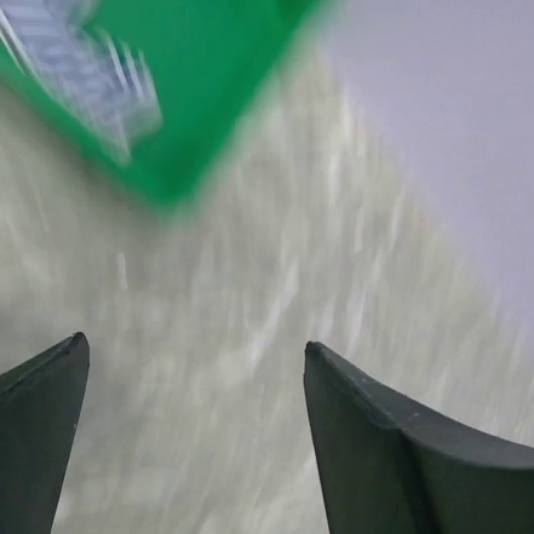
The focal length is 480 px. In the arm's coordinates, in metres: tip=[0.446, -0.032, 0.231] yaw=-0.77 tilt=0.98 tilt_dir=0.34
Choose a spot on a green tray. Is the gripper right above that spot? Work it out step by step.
Green tray: pixel (211, 51)
Where the gripper would land: (36, 307)
Error right in the picture: about 0.133 m
Error up in the picture: about 0.204 m
Picture right, in the arm's axes = (cos(yaw), sin(yaw)) = (cos(-0.77), sin(-0.77)) = (0.718, -0.696)
Picture up, in the arm's axes = (-sin(yaw), cos(yaw)) = (0.696, 0.718)
Move = error right * picture right + error up * picture up = 0.133 * (0.718, -0.696) + 0.204 * (0.696, 0.718) = (0.237, 0.054) m
Goal = tip + move = (0.446, -0.032) + (0.237, 0.054) = (0.683, 0.022) m
Distance to move = sqrt(0.237^2 + 0.054^2) = 0.243 m
Lined up (within 0.02 m)? 0.243 >= 0.02, so no
